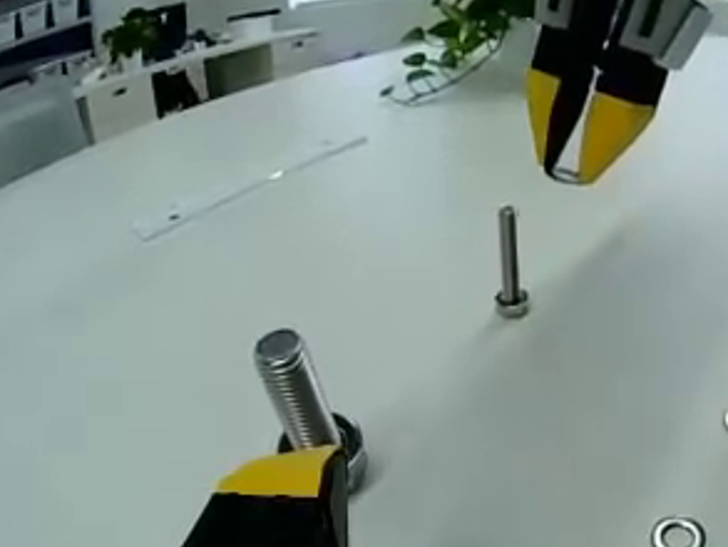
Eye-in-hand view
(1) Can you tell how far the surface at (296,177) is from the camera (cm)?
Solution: ~53.6 centimeters
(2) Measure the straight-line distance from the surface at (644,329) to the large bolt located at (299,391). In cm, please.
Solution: ~17.6 centimeters
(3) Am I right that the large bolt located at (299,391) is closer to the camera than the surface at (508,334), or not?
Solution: yes
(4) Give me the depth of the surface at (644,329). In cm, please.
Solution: ~23.9 centimeters
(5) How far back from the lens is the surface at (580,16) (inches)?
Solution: ~7.9 inches
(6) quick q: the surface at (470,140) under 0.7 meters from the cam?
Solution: yes
